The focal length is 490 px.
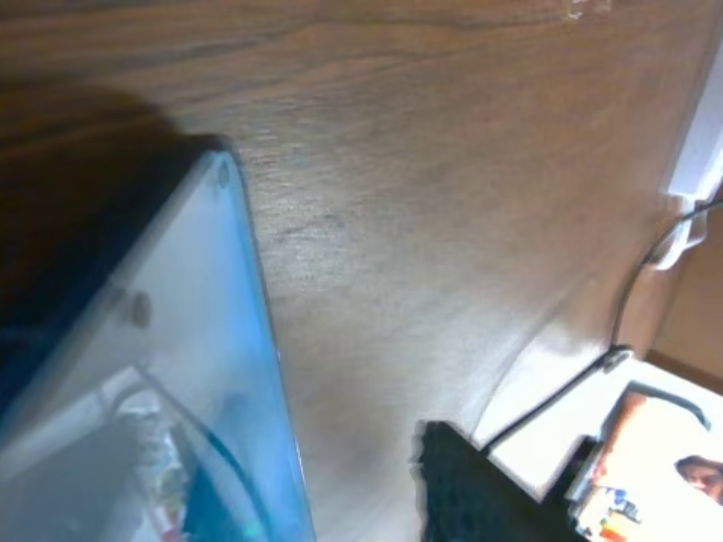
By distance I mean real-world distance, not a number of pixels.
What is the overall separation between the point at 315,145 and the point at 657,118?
0.280 metres

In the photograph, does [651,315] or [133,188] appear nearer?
[133,188]

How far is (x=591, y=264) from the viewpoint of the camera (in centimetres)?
30.5

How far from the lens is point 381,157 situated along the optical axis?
0.114 m

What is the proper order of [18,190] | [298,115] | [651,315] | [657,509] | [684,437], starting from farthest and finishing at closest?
1. [657,509]
2. [684,437]
3. [651,315]
4. [298,115]
5. [18,190]

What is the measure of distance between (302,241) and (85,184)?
0.152 feet

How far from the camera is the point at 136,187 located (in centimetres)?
7.0

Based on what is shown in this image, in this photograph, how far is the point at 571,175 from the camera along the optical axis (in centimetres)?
21.9

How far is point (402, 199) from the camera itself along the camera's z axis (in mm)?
127

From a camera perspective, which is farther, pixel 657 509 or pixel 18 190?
pixel 657 509

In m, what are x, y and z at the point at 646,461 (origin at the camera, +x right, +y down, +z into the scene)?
(1.430, 0.961, 2.576)

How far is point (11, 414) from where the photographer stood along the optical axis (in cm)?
5.6

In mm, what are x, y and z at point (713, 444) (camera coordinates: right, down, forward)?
(1647, 819, 2433)

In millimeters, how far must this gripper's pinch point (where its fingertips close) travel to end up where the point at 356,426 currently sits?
57

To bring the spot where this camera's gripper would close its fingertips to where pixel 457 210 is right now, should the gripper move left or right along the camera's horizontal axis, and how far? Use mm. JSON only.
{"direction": "right", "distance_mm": 38}

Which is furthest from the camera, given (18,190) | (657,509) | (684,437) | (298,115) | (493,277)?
(657,509)

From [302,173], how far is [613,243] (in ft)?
0.962

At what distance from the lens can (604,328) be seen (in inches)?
16.66

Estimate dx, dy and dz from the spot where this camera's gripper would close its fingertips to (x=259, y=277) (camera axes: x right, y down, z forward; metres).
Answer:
(-0.011, -0.033, 0.001)

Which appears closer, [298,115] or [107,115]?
[107,115]

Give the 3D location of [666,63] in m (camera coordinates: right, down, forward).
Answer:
(0.160, -0.110, 0.272)

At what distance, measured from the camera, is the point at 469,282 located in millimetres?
176

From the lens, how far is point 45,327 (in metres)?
0.062

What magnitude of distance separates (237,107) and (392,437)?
0.130 m

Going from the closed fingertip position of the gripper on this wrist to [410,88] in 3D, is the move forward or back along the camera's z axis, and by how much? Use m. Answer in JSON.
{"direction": "forward", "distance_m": 0.018}
